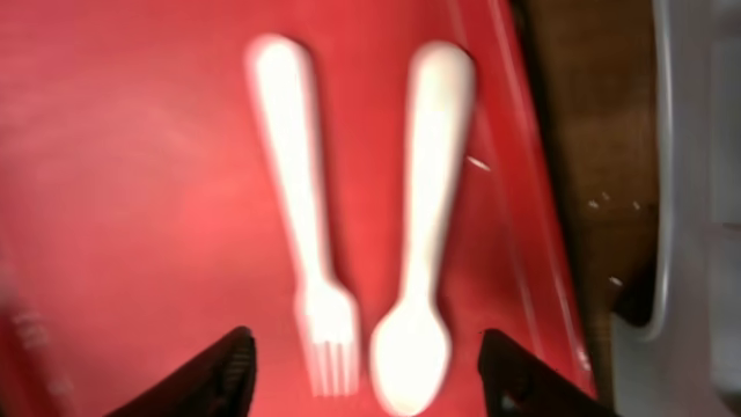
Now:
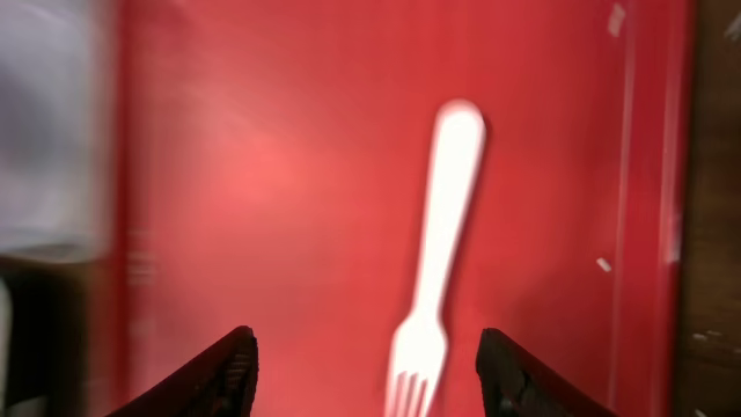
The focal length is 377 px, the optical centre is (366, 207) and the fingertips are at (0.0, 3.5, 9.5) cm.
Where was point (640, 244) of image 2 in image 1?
[507, 127]
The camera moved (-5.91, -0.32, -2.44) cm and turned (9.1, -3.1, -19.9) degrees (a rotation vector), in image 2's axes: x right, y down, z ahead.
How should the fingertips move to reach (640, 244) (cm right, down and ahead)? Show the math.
Match in image 1: (507, 127)
Lens distortion: small
With the camera's turn undone = (507, 127) rotated by (-9.1, 3.1, 19.9) degrees = (538, 242)
Shift in x = 538 − 640 = -102 px
Pixels from centre = 538 − 366 = 172 px
Depth = (focal length × move right − pixels from centre × move ahead) ÷ shift = (377 × (-5.91) − 172 × (-2.44)) ÷ (-102) = (-2228.07 − (-419.68)) ÷ (-102) = -1808.39 ÷ (-102) = 17.7 cm
Right of the camera = (x − centre x) × depth ÷ focal length = (640 − 366) × 17.7 ÷ 377 = 12.9 cm
Down from the camera = (y − centre y) × depth ÷ focal length = (244 − 207) × 17.7 ÷ 377 = 1.7 cm
From the fingertips = (right, down, depth) − fingertips = (12.9, 1.7, 17.7) − (0.0, 3.5, 9.5) = (12.9, -1.8, 8.2) cm
Between the fingers? no
